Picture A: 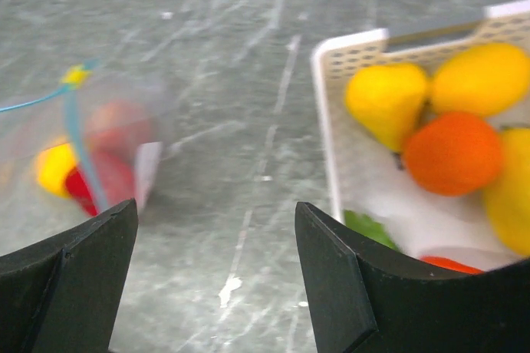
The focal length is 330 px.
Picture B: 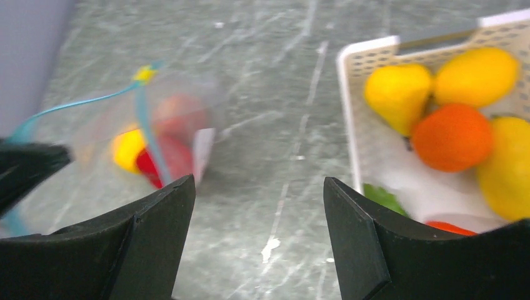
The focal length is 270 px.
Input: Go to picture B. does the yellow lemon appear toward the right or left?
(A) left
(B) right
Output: (B) right
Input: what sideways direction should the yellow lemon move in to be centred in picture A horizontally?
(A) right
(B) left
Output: (B) left
